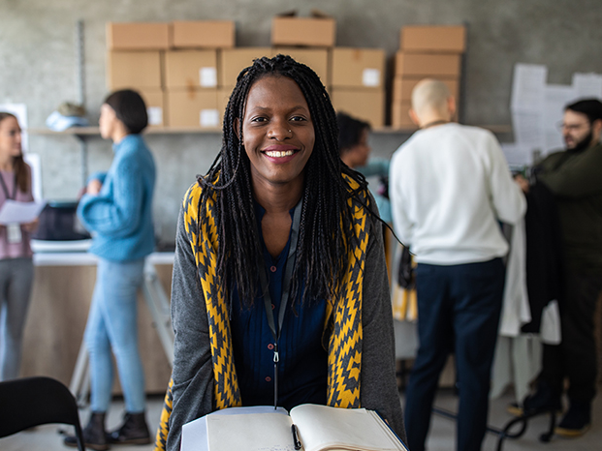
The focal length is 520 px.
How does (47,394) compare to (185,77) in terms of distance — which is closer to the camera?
(47,394)

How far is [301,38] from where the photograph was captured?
134 inches

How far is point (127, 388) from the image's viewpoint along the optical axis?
7.98 feet

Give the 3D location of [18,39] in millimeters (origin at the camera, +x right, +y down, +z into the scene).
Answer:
(-1945, -1286, 3546)

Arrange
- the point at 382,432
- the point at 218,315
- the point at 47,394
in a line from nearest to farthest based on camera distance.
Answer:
1. the point at 382,432
2. the point at 218,315
3. the point at 47,394

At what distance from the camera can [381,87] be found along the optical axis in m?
3.50

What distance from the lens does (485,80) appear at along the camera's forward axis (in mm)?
3876

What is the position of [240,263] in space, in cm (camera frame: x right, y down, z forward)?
(-13, 8, 110)

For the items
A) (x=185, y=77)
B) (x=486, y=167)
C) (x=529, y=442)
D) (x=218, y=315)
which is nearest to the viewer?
(x=218, y=315)

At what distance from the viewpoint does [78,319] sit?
9.57ft

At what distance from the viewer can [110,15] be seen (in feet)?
11.7

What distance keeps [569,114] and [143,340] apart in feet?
8.53

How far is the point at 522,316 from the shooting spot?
2.36 m

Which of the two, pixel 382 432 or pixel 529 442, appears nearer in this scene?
pixel 382 432

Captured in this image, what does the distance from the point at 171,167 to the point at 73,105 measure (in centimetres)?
76

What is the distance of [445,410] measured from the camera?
273cm

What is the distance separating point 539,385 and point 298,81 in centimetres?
257

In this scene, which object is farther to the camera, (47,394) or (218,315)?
(47,394)

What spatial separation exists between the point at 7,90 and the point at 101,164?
798mm

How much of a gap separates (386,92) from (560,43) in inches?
53.5

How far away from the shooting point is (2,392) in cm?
125

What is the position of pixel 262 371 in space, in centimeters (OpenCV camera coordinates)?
(-9, 33, 115)

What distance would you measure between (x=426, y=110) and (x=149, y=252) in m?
1.41
